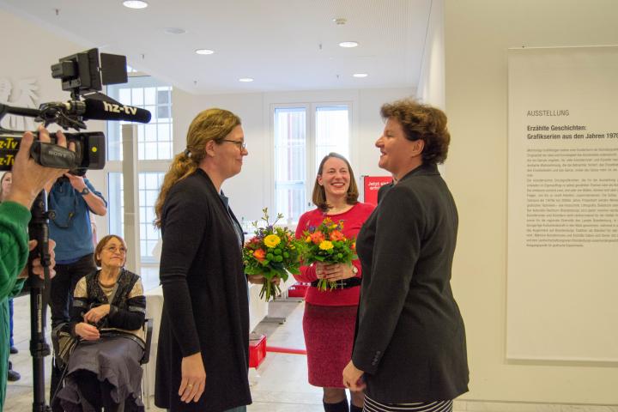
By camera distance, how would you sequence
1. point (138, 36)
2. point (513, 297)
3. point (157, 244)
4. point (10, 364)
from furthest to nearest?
point (157, 244)
point (138, 36)
point (10, 364)
point (513, 297)

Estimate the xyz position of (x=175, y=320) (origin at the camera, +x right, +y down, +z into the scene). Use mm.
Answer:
(-388, 333, 1485)

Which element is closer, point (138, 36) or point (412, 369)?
point (412, 369)

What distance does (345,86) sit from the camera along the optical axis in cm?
870

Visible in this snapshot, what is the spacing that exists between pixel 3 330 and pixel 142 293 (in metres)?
1.62

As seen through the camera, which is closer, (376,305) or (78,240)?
(376,305)

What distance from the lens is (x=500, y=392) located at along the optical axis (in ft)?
10.5

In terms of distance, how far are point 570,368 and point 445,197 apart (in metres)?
2.20

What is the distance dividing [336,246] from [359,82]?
655 cm

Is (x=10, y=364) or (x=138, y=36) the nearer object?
(x=10, y=364)

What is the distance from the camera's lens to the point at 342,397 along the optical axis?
249 centimetres

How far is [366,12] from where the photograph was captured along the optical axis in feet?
15.7

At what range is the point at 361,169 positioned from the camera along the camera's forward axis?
29.2ft

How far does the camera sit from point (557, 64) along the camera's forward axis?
3.07m

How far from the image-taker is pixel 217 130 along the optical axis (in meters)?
1.70

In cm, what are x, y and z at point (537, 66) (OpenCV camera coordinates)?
(138, -84, 308)

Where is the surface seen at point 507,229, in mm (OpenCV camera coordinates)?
(1221, 145, 3139)

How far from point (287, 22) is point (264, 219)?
3.47 metres

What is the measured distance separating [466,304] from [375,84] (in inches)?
234

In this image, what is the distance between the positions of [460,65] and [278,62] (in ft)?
13.1

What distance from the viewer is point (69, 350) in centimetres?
264

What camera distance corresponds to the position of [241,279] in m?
1.66

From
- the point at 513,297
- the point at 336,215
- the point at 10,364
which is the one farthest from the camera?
the point at 10,364
